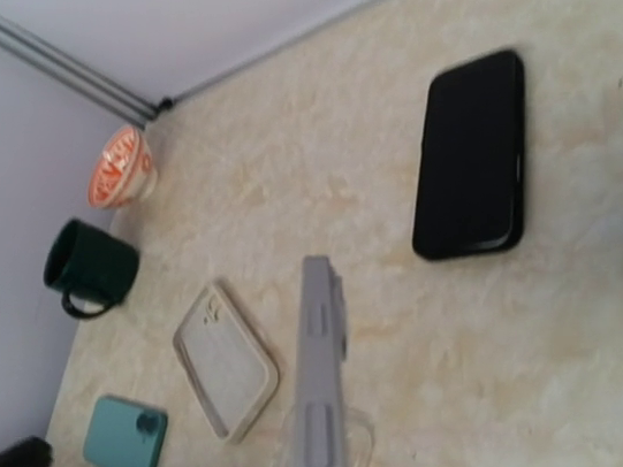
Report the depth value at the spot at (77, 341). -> about 735 mm
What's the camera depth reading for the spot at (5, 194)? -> about 749 mm
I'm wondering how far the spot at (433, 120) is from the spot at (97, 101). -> about 623 mm
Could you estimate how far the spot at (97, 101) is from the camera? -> about 861 mm
